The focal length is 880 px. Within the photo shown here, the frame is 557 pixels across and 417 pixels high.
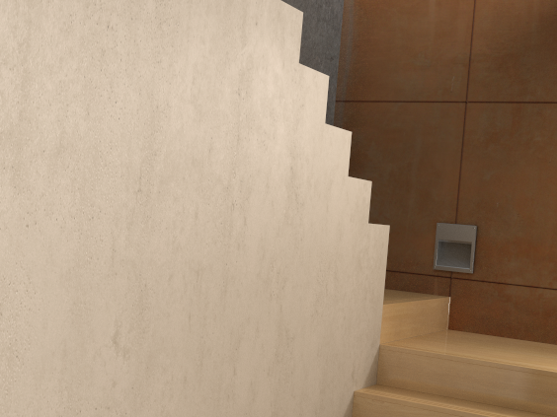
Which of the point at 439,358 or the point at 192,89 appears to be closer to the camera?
the point at 192,89

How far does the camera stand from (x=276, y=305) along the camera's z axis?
3.08 metres

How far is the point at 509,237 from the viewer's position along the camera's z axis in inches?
186

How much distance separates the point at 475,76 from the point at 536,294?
1225 millimetres

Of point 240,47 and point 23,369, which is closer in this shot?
point 23,369

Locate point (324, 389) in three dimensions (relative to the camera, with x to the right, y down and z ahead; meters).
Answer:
(0.18, 0.72, 3.48)

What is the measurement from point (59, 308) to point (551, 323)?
317 centimetres

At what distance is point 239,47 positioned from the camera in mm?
2746

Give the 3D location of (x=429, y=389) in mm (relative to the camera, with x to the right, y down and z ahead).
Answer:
(657, 794, 3844)

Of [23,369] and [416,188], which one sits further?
[416,188]

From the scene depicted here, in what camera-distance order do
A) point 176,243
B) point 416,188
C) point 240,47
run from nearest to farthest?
point 176,243 → point 240,47 → point 416,188

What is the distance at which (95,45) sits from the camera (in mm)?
2156

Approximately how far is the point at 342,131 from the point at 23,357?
180cm

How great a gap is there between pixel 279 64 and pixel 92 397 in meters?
1.32

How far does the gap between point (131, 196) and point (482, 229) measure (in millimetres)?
2882

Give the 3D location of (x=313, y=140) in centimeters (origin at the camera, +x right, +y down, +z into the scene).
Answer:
(13, -25, 324)

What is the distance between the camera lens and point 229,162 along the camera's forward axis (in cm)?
274

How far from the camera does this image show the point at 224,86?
2.69 m

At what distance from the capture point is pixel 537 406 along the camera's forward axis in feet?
11.9

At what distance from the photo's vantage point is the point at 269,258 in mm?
3009

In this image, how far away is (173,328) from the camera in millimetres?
2534

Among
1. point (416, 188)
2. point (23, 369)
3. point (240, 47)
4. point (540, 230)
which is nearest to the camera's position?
point (23, 369)

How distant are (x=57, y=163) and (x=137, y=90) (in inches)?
14.0
